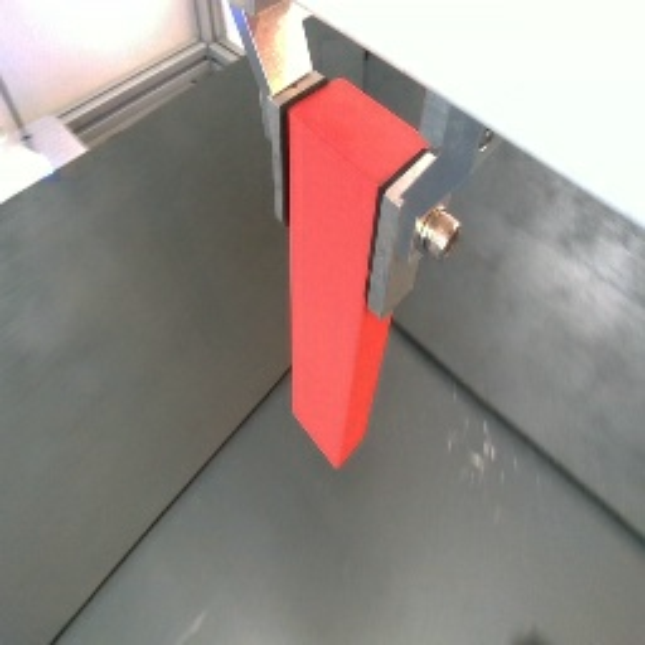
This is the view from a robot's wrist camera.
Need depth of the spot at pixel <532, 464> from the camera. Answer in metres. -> I'd estimate 0.352 metres.
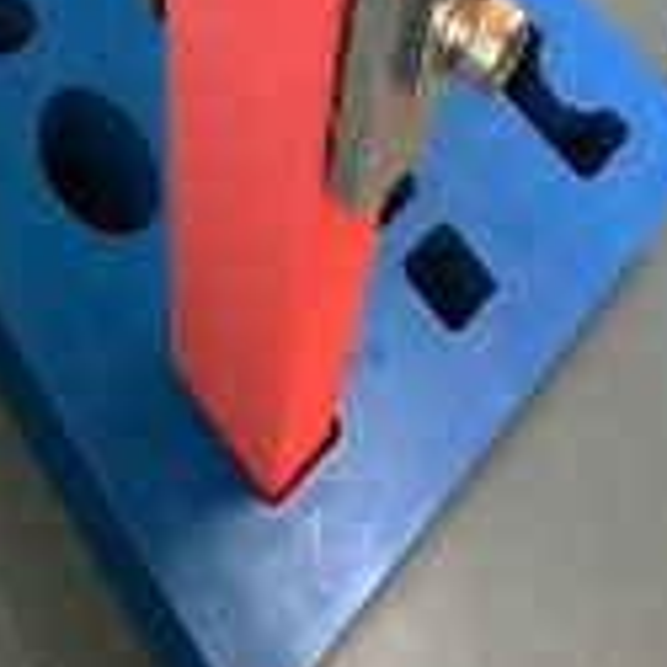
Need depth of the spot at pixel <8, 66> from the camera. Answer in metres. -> I'd estimate 0.243 metres.
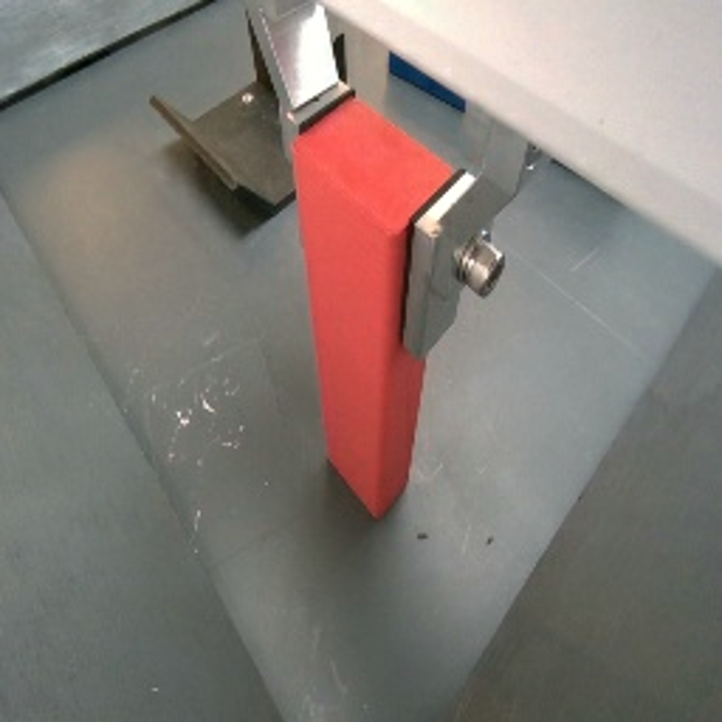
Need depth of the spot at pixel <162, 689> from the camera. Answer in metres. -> I'd estimate 0.164 metres.
